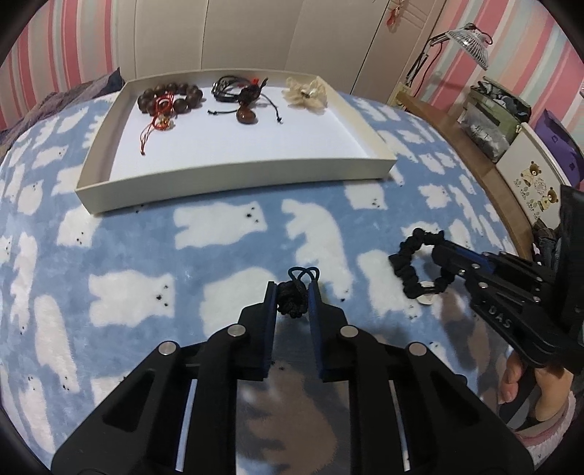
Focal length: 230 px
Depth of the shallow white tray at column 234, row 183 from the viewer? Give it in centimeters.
18.5 cm
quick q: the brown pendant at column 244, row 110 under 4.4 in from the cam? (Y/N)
N
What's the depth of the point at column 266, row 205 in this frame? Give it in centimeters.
19.6 cm
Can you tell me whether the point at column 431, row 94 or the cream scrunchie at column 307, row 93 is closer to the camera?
the cream scrunchie at column 307, row 93
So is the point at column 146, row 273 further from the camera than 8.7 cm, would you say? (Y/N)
Y
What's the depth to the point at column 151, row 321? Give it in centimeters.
12.3 cm
